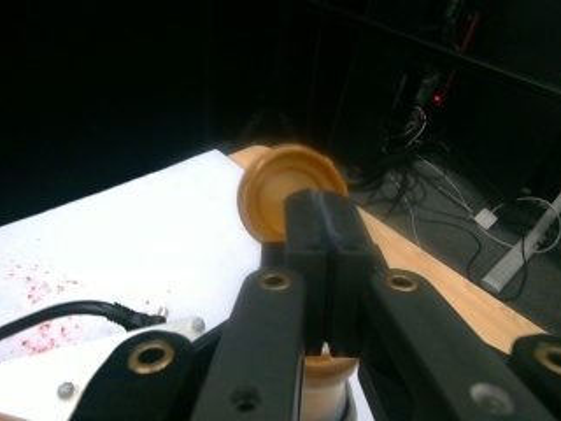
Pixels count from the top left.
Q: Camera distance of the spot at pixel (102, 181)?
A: 1239 mm
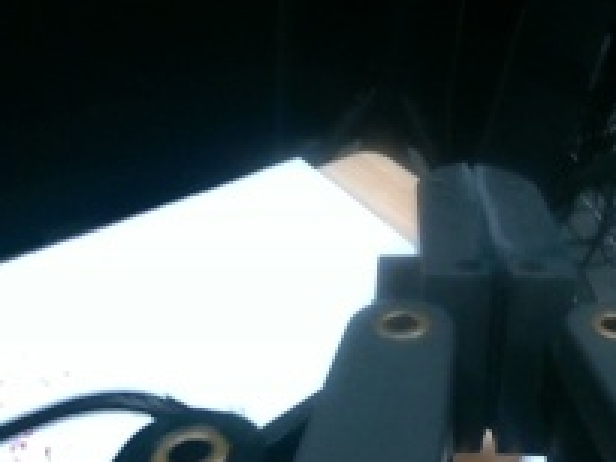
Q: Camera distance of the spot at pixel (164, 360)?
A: 457 mm
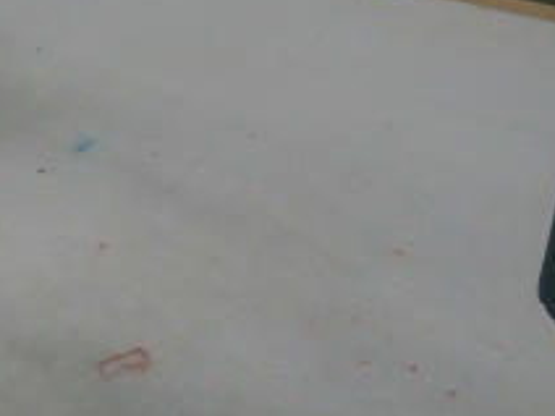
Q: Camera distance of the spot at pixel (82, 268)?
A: 182 mm
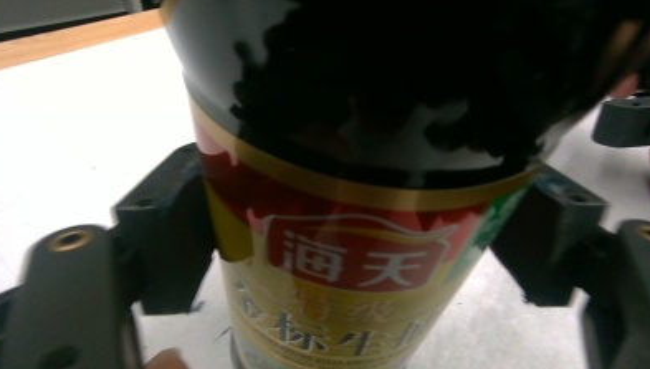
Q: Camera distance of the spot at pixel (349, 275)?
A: 70 mm
